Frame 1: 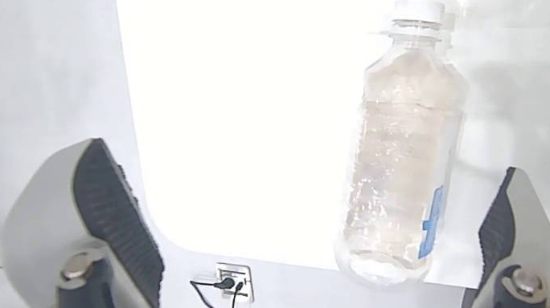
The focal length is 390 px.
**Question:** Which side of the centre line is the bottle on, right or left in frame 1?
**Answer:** right

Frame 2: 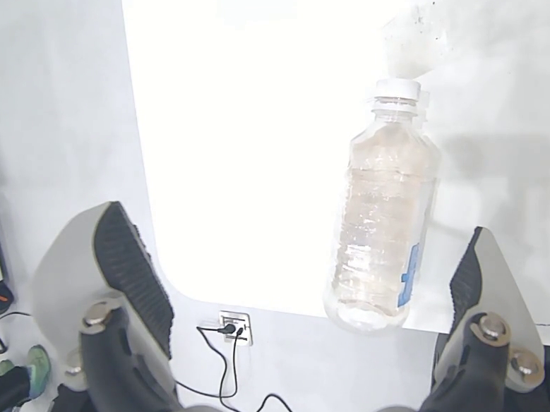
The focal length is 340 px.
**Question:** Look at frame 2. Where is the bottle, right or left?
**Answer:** right

